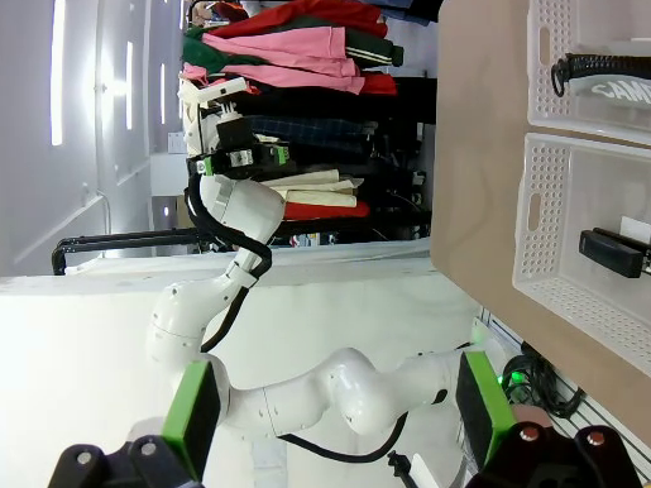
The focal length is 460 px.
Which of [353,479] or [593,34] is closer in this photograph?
[593,34]

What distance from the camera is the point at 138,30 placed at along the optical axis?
4611 millimetres

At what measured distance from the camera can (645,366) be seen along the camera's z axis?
0.365 metres

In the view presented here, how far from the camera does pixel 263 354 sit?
2.027 m

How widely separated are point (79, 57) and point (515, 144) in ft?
11.305

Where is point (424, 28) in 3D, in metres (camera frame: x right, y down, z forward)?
(0.652, -1.428, 2.765)

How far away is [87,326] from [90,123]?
2.316 metres

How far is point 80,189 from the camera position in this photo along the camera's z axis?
3.252 meters

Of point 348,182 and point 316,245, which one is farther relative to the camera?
point 316,245

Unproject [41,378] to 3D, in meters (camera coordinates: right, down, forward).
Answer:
(-1.368, 0.654, 1.848)

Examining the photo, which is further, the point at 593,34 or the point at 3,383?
the point at 3,383

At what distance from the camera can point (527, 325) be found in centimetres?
68.4

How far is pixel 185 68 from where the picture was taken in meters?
1.782

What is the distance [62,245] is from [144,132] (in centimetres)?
372.8

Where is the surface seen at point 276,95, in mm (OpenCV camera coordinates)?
(-204, -610, 1814)

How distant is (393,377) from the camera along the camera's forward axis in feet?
3.035

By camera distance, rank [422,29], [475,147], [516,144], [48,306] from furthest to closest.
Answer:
[422,29], [48,306], [475,147], [516,144]

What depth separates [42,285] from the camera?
191.1cm

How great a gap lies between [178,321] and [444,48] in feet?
2.460

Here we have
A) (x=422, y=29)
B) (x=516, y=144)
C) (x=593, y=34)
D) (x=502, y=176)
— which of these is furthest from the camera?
(x=422, y=29)

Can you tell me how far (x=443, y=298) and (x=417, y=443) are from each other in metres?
0.842

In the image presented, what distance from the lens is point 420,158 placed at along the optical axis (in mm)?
3271

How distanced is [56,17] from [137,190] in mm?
2858
